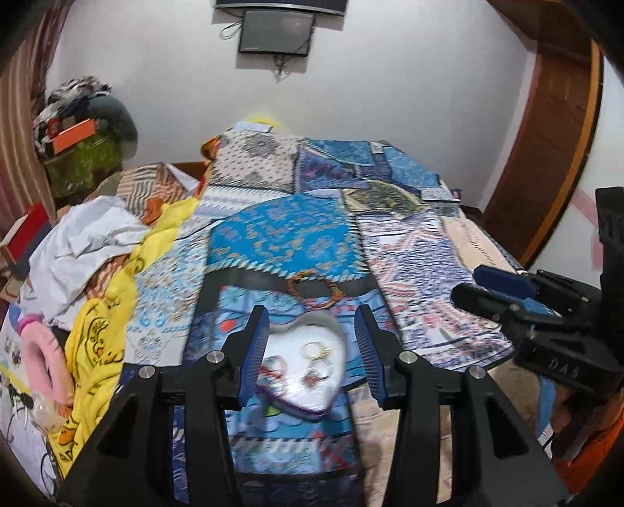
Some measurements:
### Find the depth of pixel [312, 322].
22.8 centimetres

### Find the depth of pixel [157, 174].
79.5 centimetres

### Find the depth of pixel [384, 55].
107.1 centimetres

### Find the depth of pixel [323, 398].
16.1 centimetres

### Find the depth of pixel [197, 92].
109.0 centimetres

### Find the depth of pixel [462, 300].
13.2 centimetres

